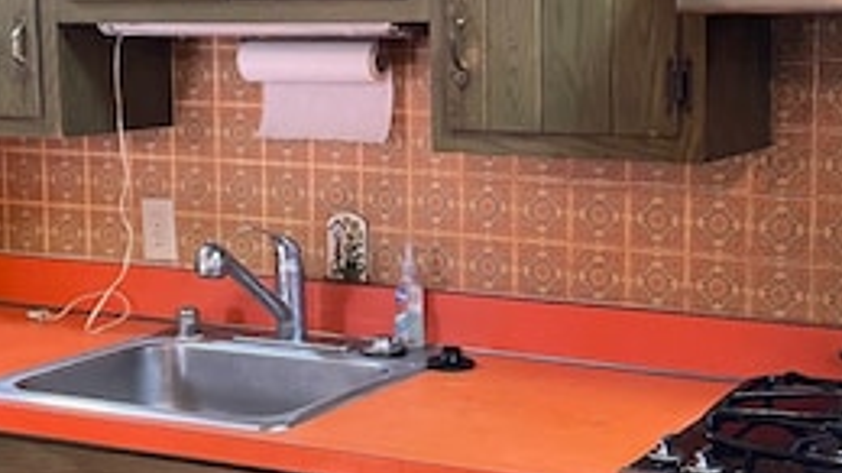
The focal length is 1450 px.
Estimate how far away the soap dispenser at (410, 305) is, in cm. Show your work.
Edges: (408, 244), (410, 353)
Physical span ~ 20.4 cm
Span in pixels = sqrt((410 - 408)**2 + (353 - 244)**2) = 109 px
Distance from the camera = focal length * physical span / span in pixels = 1450 * 20.4 / 109 = 271.4 cm
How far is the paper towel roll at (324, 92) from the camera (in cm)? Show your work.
Edges: (239, 76), (392, 76)
Physical span ~ 28.7 cm
Span in pixels = 392 - 239 = 153 px
Distance from the camera = focal length * physical span / span in pixels = 1450 * 28.7 / 153 = 272.0 cm
